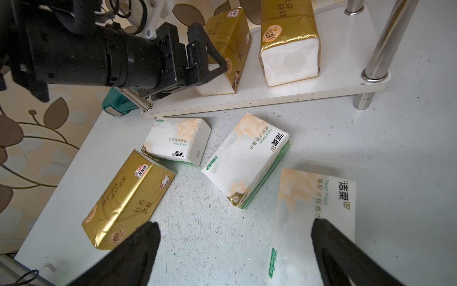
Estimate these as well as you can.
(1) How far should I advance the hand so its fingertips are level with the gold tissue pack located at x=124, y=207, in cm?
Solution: roughly 14.3 centimeters
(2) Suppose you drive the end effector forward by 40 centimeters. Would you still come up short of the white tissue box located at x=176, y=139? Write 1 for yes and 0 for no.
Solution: 0
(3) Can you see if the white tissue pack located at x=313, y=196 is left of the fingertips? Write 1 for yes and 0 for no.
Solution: 0
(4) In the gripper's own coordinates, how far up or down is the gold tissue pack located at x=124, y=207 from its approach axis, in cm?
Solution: 14.4 centimeters down
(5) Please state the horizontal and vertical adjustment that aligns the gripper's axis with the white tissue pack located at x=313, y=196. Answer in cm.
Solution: 10.3 centimeters to the right, then 6.4 centimeters down
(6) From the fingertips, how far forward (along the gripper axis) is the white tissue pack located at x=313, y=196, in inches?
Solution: roughly 3.6 inches
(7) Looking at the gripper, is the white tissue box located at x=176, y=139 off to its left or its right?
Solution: left
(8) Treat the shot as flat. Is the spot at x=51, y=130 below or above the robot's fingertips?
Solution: above
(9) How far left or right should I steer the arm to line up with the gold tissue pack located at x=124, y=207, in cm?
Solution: 19.7 centimeters to the left
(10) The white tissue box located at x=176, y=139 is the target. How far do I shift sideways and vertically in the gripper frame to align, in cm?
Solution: 11.9 centimeters to the left, then 6.2 centimeters down
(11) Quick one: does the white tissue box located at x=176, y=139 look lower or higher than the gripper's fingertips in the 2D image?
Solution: higher
